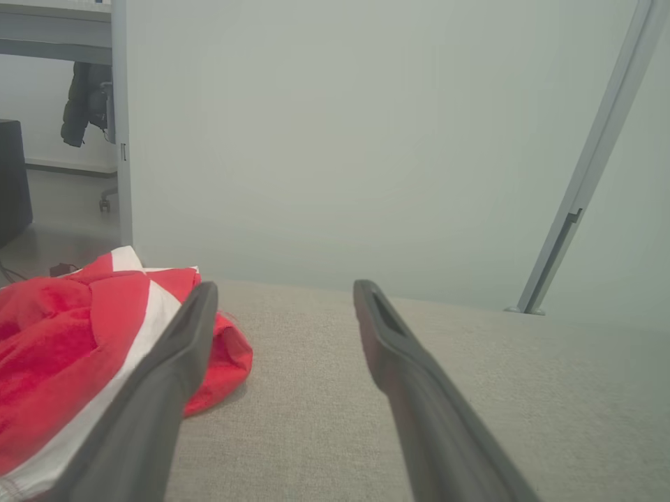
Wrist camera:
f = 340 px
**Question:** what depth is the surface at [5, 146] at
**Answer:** ~1.10 meters

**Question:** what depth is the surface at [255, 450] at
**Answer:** ~0.23 meters

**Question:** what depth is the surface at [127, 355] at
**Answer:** ~0.17 meters

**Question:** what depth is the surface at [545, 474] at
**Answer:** ~0.27 meters

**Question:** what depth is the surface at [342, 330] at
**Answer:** ~0.39 meters

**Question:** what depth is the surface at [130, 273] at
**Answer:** ~0.23 meters

